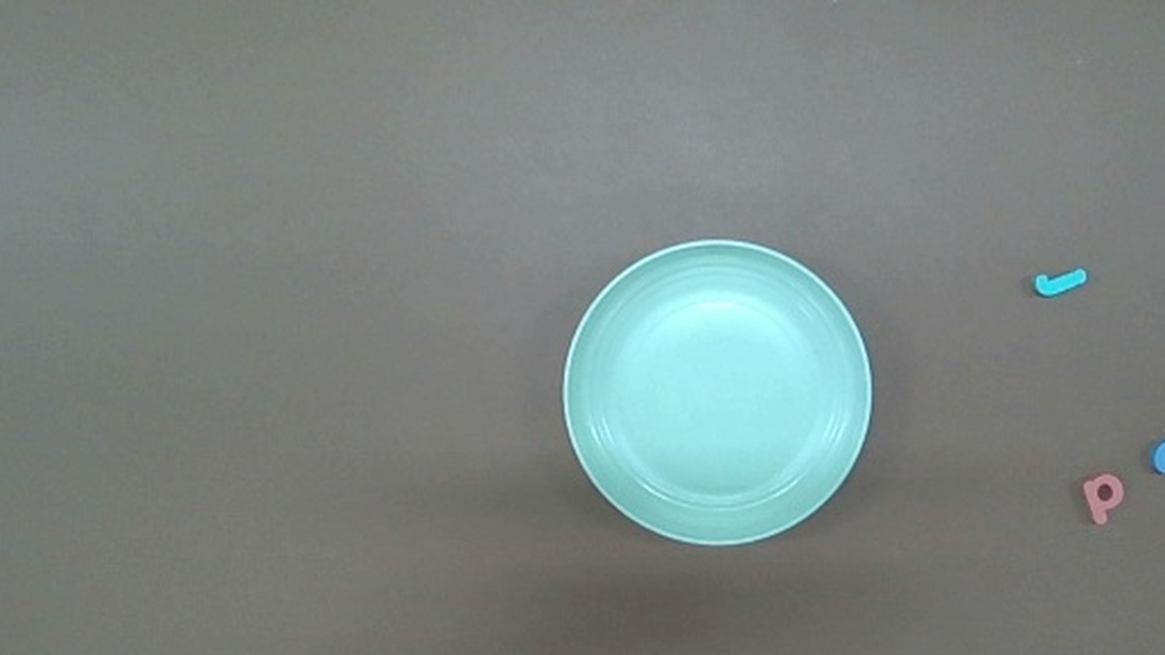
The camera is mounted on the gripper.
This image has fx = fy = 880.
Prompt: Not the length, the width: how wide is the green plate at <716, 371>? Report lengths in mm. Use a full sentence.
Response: Side to side, the width of the green plate at <716, 371> is about 196 millimetres.

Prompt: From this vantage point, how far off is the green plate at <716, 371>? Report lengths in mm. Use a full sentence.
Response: Measured from the camera, the green plate at <716, 371> is 580 millimetres away.

